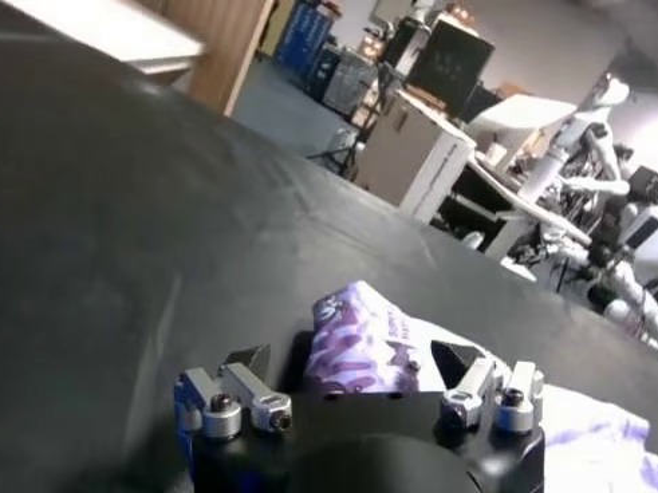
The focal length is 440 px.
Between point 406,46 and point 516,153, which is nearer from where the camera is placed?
point 516,153

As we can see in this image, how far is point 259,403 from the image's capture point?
160 mm

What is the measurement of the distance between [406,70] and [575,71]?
205.78 inches

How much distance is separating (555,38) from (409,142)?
22.113ft

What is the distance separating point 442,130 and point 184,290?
42.16 inches

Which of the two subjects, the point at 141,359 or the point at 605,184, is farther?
the point at 605,184

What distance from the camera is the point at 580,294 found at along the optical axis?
4.030 meters

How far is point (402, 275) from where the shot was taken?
0.459m

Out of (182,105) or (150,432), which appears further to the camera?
(182,105)

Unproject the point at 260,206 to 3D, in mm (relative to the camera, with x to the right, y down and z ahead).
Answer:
(-66, -38, 429)

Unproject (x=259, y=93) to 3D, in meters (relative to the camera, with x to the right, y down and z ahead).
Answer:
(-0.748, -1.646, 4.737)

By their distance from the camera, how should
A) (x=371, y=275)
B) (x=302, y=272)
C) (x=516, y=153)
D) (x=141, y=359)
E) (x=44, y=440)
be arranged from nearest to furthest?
1. (x=44, y=440)
2. (x=141, y=359)
3. (x=302, y=272)
4. (x=371, y=275)
5. (x=516, y=153)

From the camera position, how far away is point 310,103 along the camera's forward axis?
5599 mm

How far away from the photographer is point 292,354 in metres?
0.273

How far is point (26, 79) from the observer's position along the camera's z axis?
1.344 ft

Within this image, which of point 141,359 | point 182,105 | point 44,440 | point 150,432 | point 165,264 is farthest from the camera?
point 182,105

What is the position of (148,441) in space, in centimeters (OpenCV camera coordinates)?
(-7.4, 8.0, 18.1)

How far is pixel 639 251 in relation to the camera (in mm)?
1849

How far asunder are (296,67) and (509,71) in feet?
10.996

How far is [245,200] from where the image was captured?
1.392ft

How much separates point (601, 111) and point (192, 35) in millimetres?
2478

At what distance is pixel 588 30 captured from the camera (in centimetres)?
648.9

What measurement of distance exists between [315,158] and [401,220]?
10.464ft
